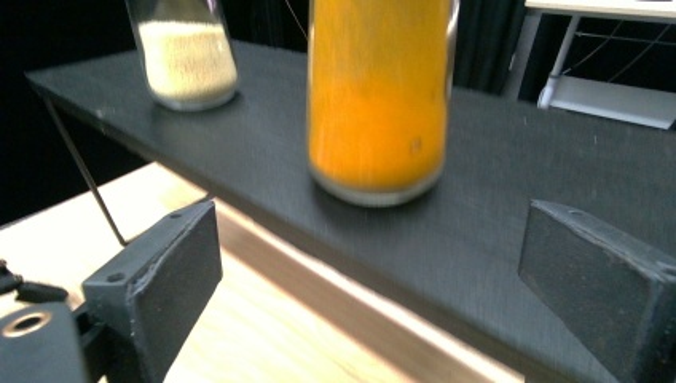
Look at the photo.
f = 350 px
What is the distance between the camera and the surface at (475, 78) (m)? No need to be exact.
That's 2.39 m.

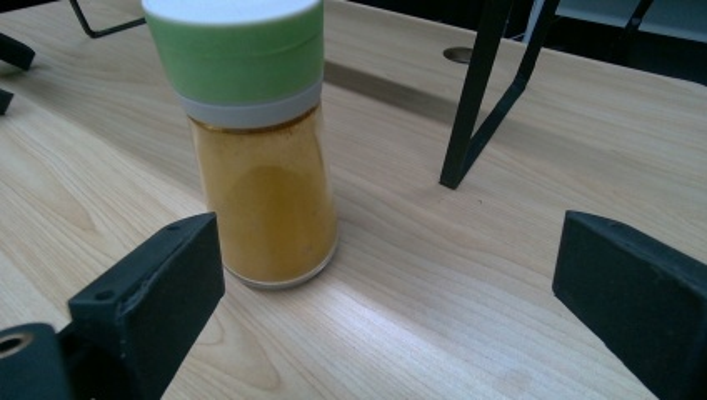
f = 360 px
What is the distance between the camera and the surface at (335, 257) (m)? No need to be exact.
That's 0.23 m.

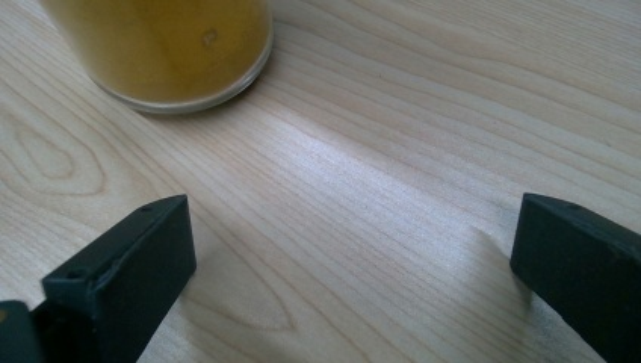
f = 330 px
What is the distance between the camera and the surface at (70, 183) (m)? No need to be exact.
That's 0.06 m.

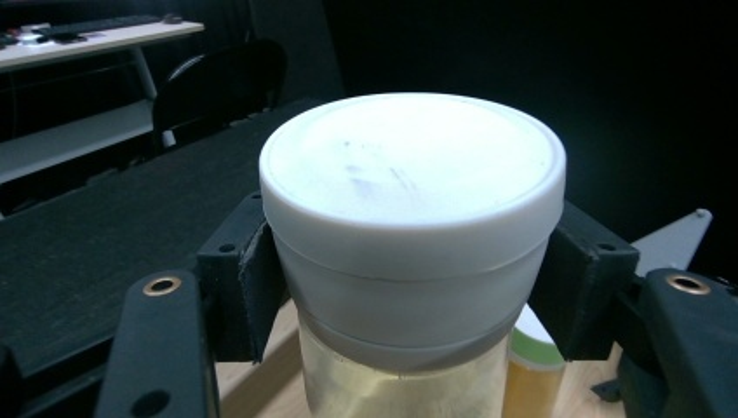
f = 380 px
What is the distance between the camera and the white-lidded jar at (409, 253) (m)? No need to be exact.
That's 0.06 m.

